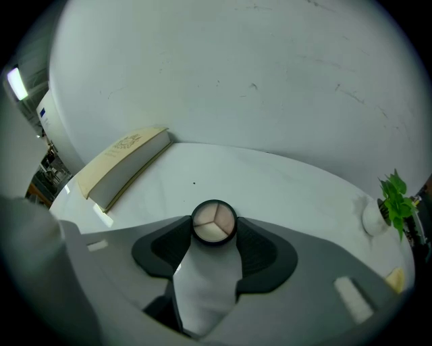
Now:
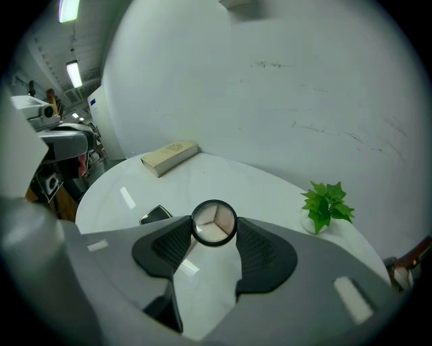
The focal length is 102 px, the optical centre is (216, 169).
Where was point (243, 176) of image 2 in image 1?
[271, 176]
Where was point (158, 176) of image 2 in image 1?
[105, 207]
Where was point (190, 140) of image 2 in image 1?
[153, 126]
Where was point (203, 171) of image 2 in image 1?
[192, 181]
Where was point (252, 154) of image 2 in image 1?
[273, 135]
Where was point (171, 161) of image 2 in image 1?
[122, 171]
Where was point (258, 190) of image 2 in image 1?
[307, 199]
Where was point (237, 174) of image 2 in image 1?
[259, 174]
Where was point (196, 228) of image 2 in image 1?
on the gripper
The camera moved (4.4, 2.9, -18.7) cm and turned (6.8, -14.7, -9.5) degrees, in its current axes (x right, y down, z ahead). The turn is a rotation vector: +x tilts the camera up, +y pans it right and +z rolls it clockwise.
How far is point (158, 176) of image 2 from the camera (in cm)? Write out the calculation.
In image 1: (105, 207)
Lens distortion: too large to triangulate
Depth by eye ≈ 34.1 cm
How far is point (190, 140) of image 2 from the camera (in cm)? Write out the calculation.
In image 1: (153, 126)
Lens distortion: too large to triangulate
Depth by eye ≈ 48.0 cm
